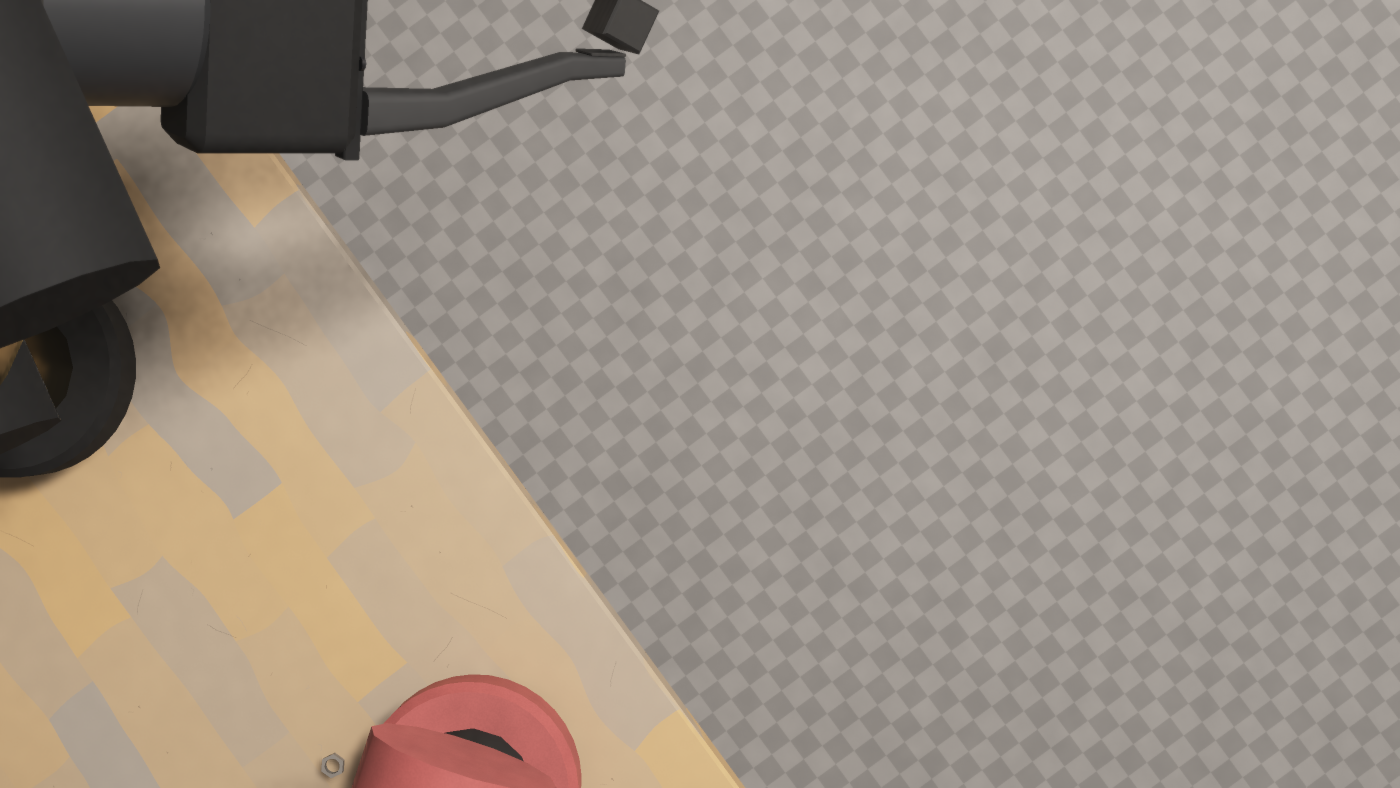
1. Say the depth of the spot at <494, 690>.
99.7cm
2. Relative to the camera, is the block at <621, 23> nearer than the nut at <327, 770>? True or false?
true
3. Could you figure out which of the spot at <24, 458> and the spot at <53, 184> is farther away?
the spot at <24, 458>
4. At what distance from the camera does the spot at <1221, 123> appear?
185.4cm
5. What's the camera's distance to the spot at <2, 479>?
103.0cm
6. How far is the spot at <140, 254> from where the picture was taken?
62.1cm
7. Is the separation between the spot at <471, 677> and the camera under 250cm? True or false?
true
